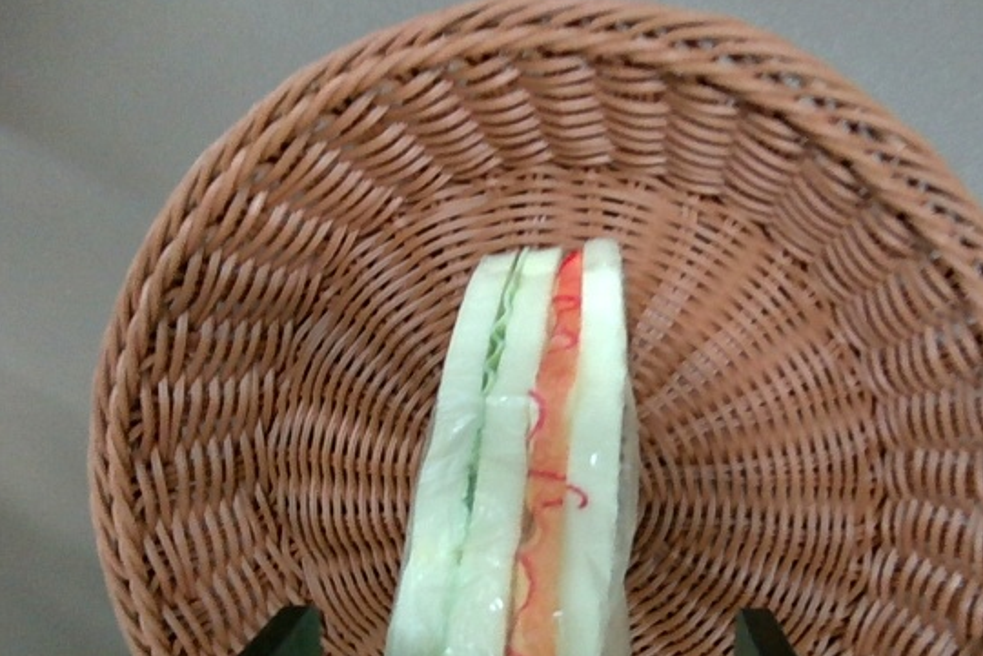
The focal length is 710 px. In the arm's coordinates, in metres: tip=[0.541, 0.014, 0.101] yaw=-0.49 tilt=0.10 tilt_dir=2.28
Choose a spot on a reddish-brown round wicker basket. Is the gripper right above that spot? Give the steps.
Reddish-brown round wicker basket: pixel (874, 401)
Where the gripper would land: (533, 618)
Gap right in the picture ≈ 0.103 m
Gap up in the picture ≈ 0.038 m
Picture right, in the arm's axes = (cos(yaw), sin(yaw)) = (cos(-0.49), sin(-0.49)) = (0.882, -0.471)
Picture up, in the arm's axes = (-sin(yaw), cos(yaw)) = (0.471, 0.882)
Move = gap right × picture right + gap up × picture up = 0.103 × (0.882, -0.471) + 0.038 × (0.471, 0.882) = (0.109, -0.015) m
Target = tip + move = (0.541, 0.014) + (0.109, -0.015) = (0.650, -0.001) m
Distance to move = √(0.109² + (-0.015)²) = 0.110 m
Lined up (within 0.02 m)? 0.110 ≥ 0.02, so no
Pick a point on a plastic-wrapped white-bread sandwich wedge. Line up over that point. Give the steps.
Plastic-wrapped white-bread sandwich wedge: pixel (519, 545)
Where the gripper would land: (533, 618)
Gap right in the picture ≈ -0.002 m
Gap up in the picture ≈ 0.019 m
Picture right, in the arm's axes = (cos(yaw), sin(yaw)) = (cos(-0.49), sin(-0.49)) = (0.882, -0.471)
Picture up, in the arm's axes = (-sin(yaw), cos(yaw)) = (0.471, 0.882)
Move = gap right × picture right + gap up × picture up = -0.002 × (0.882, -0.471) + 0.019 × (0.471, 0.882) = (0.007, 0.018) m
Target = tip + move = (0.541, 0.014) + (0.007, 0.018) = (0.548, 0.032) m
Distance to move = √(0.007² + 0.018²) = 0.019 m
Lined up before moving (within 0.02 m)? 0.019 < 0.02, so yes
